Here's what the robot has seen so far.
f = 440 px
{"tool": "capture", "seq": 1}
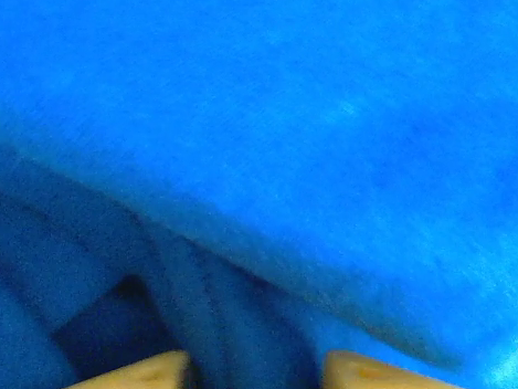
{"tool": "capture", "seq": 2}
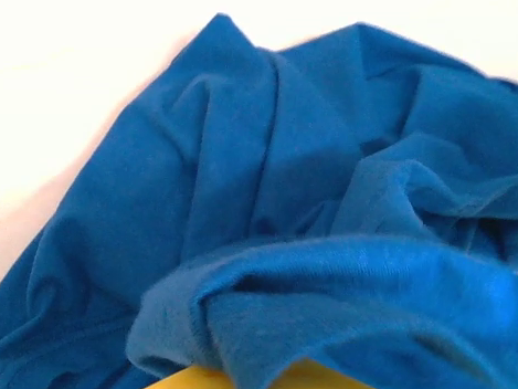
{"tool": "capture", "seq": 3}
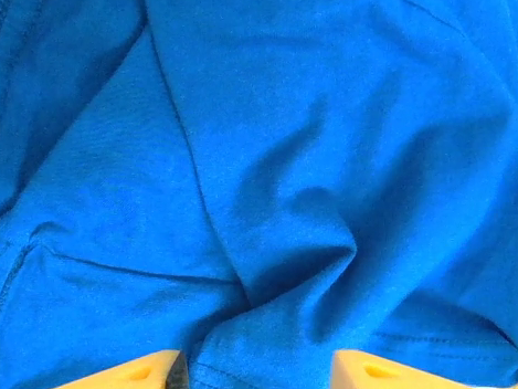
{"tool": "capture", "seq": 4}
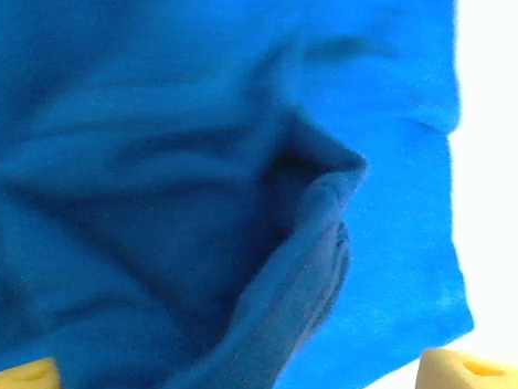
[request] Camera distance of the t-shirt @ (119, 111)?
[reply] approximately 4.7 in
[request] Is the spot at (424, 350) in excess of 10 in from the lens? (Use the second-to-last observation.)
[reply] no
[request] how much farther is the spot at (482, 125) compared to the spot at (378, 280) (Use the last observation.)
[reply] approximately 1.3 in
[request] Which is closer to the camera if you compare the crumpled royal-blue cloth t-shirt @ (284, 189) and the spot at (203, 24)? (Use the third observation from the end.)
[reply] the crumpled royal-blue cloth t-shirt @ (284, 189)
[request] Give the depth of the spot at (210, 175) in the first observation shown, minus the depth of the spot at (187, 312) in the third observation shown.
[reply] -3.6 in
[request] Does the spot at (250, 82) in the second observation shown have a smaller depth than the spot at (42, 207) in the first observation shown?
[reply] no
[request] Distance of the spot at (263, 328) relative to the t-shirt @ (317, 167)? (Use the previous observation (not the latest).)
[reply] approximately 2.6 in
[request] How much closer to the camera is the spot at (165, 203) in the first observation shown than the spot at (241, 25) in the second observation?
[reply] 11.0 in
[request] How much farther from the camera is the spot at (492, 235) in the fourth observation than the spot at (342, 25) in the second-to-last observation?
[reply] 2.7 in
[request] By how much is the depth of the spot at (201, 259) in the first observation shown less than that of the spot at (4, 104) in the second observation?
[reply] 7.6 in
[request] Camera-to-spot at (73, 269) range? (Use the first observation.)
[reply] approximately 3.2 in
